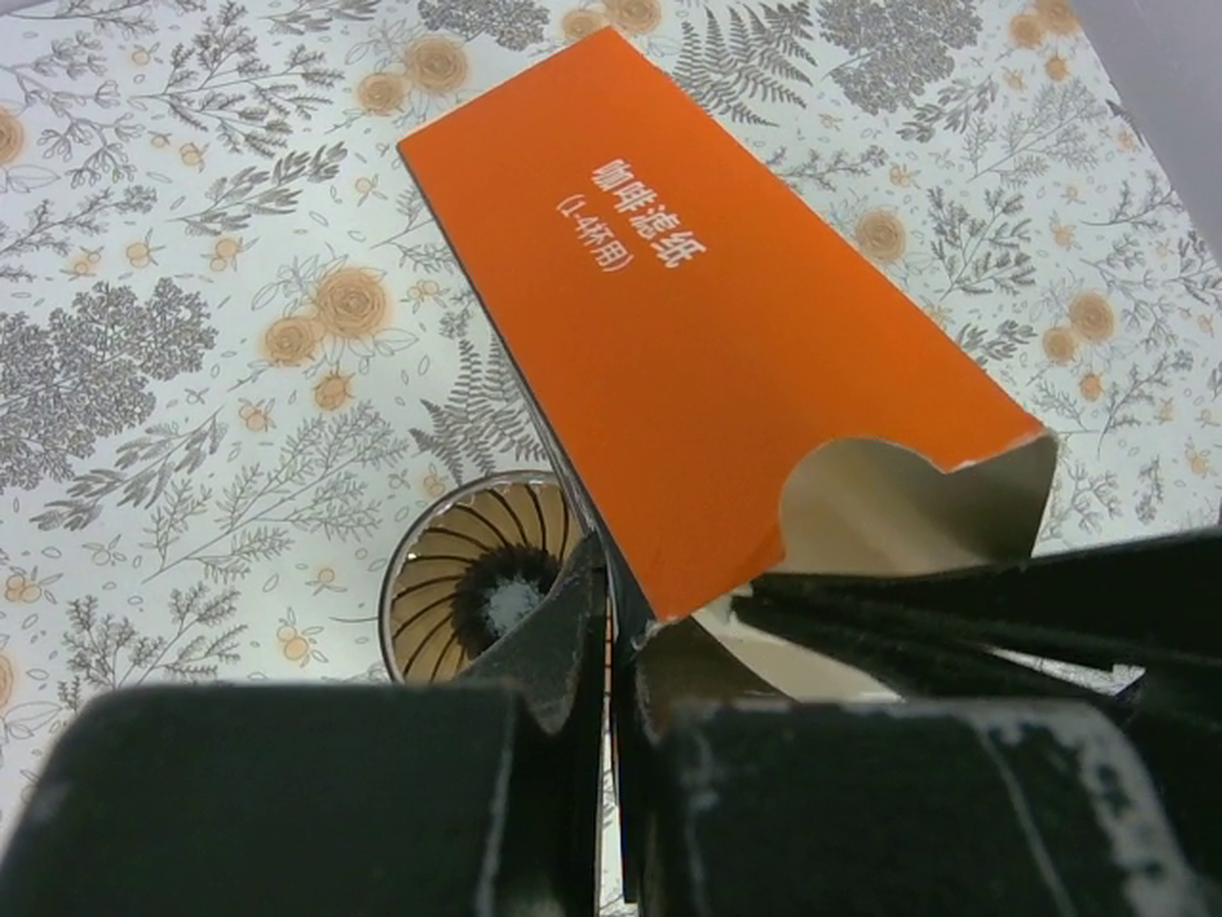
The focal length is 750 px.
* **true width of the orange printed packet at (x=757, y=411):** 0.054 meters
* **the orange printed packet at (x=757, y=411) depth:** 0.106 meters
